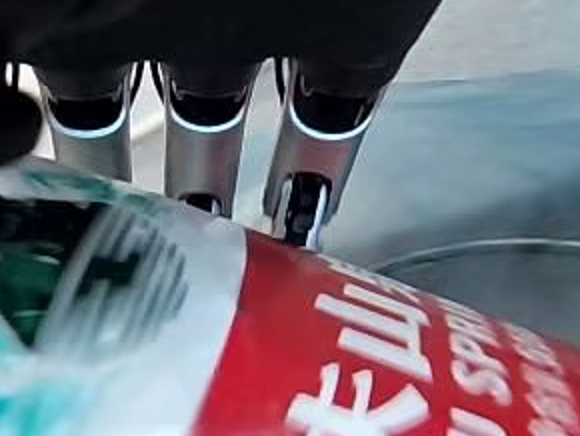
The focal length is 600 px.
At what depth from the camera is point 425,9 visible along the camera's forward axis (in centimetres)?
8.0

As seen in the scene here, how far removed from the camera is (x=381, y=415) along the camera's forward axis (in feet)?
0.277

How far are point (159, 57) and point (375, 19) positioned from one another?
0.025m

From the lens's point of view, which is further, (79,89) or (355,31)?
(79,89)

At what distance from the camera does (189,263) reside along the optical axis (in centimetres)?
8.8

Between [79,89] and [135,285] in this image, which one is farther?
[79,89]

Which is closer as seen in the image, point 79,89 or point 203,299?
point 203,299

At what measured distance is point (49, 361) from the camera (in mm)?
74

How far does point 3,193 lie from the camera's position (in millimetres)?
84

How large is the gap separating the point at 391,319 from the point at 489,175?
16.3cm

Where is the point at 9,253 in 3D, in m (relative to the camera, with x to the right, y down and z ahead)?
(-0.039, 0.005, 0.079)

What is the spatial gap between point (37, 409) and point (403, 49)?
6.7cm

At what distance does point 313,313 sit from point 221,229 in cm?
2.0

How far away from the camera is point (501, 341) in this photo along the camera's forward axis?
107 mm

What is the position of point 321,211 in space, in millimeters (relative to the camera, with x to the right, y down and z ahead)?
(7, -2, 148)

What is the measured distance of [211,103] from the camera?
0.141 metres

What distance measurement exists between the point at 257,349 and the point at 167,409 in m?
0.015

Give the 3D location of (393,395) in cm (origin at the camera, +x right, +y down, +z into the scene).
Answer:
(1.4, 2.5, 8.7)

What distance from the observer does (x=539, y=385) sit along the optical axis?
100 millimetres

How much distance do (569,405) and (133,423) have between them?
0.065m

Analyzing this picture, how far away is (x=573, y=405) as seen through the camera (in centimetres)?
9.9
